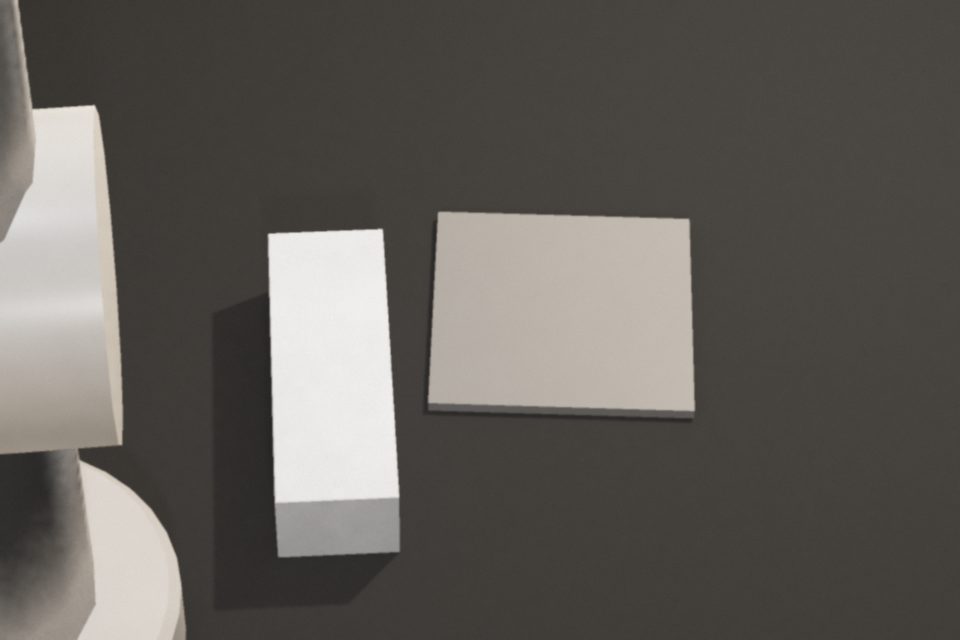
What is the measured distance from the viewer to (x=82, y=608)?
3.309 feet

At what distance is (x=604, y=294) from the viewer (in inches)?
45.88

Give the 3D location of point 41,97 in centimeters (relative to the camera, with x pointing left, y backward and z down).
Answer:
(18.8, -124.4, -9.5)

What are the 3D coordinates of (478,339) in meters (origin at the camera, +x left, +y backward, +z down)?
(0.001, -1.148, 0.008)

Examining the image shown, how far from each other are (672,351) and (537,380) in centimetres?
5.6

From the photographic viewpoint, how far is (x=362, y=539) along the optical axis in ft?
3.528

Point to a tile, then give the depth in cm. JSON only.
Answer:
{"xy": [562, 315], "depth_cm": 115.7}

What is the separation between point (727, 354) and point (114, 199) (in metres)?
0.263

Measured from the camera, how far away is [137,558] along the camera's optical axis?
1.036 m

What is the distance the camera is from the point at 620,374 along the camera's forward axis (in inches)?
44.76

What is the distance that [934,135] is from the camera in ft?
4.053

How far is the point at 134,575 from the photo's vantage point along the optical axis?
3.381ft

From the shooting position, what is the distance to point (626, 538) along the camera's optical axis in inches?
42.86

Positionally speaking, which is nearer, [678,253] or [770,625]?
[770,625]

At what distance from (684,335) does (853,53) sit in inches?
7.43

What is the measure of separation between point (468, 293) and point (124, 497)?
0.183 metres

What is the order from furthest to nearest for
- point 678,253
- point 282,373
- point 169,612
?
point 678,253
point 282,373
point 169,612

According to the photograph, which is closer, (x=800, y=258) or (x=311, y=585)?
(x=311, y=585)
